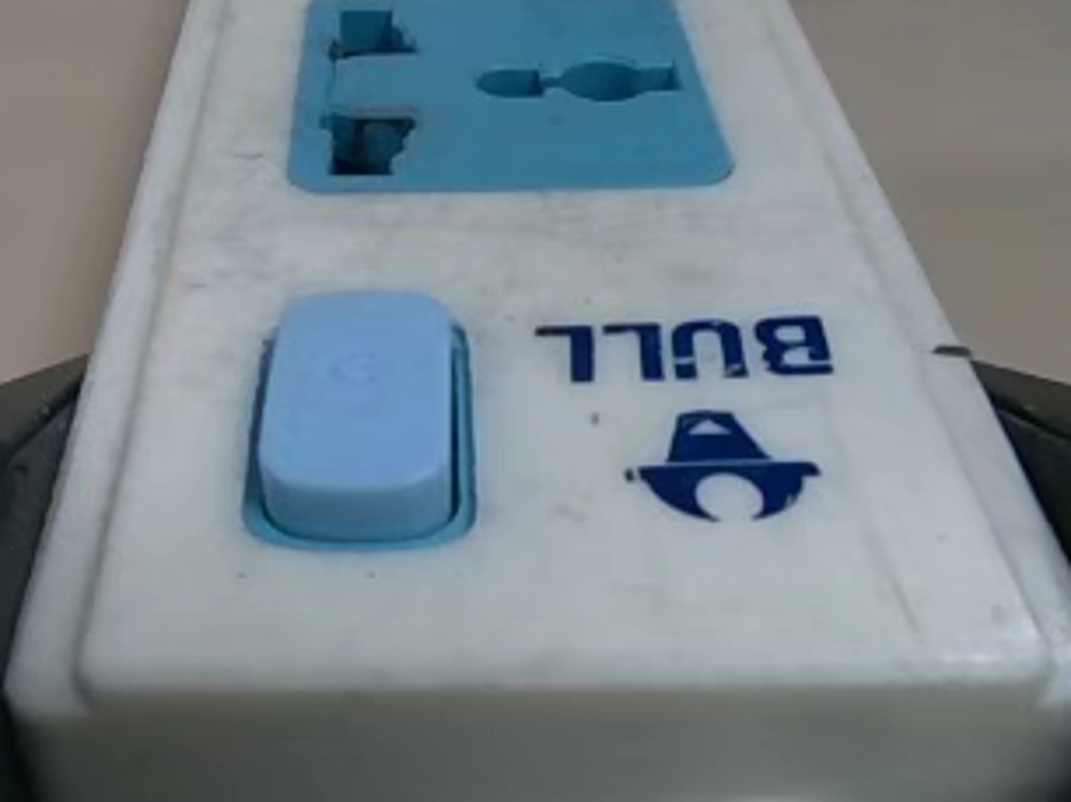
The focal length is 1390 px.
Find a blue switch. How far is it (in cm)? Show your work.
Pixel: (358, 429)
Endpoints: (253, 418), (463, 418)
Size in the image = 463 - 253 = 210 px
Physical size ≈ 1.2 cm
Depth = focal length * physical size / size in the image = 1390 * 1.2 / 210 = 7.9 cm
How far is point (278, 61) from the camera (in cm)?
11.7
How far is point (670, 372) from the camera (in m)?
0.08
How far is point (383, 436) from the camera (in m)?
0.07
